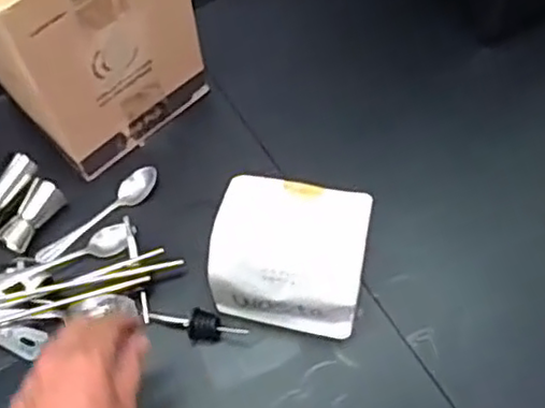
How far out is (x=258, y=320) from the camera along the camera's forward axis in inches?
25.80

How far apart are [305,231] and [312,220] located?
0.011 metres

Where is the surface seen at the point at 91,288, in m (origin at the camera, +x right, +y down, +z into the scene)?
(-0.168, 0.079, 0.655)

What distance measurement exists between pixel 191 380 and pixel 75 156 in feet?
0.808

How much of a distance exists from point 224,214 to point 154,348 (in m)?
0.148

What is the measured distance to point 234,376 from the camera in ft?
2.091

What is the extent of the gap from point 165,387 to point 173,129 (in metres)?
0.288

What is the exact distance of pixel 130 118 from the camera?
0.716 metres

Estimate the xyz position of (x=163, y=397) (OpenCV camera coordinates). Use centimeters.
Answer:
(-9.9, 17.6, 64.1)

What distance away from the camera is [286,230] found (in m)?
0.621

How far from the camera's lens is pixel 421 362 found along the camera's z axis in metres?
0.635

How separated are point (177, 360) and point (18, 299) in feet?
0.517

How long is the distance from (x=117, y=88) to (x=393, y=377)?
1.210 ft

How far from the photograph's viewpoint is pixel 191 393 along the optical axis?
637 mm

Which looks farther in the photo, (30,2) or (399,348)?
(399,348)

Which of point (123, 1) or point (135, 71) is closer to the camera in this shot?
point (123, 1)

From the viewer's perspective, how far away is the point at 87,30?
59.4cm

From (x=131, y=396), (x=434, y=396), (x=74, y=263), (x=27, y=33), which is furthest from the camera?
(x=74, y=263)

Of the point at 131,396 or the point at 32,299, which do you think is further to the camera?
the point at 32,299

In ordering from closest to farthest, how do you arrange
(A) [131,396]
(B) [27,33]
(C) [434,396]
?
(A) [131,396], (B) [27,33], (C) [434,396]

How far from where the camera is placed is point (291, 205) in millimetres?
626

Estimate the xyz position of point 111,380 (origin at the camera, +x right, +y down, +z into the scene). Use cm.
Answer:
(-10.9, 12.0, 47.6)

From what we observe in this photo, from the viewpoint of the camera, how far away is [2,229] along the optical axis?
0.693 meters
